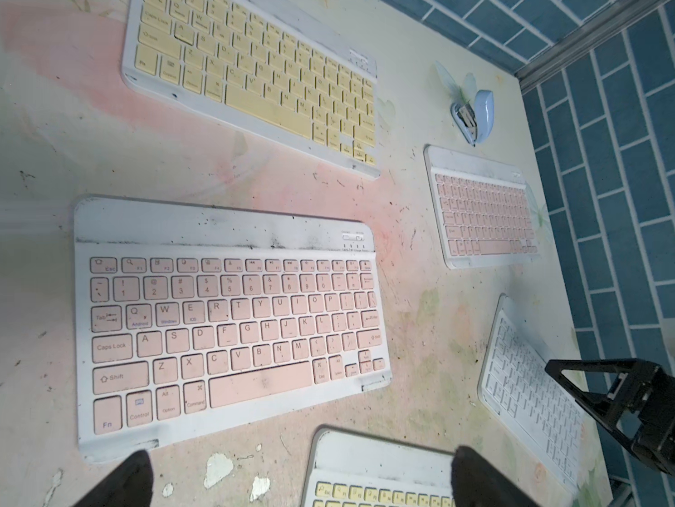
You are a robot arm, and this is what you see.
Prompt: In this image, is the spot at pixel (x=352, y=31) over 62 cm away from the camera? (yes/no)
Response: No

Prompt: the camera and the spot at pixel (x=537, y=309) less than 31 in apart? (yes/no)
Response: Yes

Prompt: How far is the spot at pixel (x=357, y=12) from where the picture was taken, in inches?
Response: Approx. 15.3 in

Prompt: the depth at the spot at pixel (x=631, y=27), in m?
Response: Approx. 0.593 m

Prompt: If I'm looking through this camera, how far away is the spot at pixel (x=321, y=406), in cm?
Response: Approx. 24.6 cm

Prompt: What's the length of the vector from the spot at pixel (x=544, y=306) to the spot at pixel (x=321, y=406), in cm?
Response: Approx. 43.3 cm

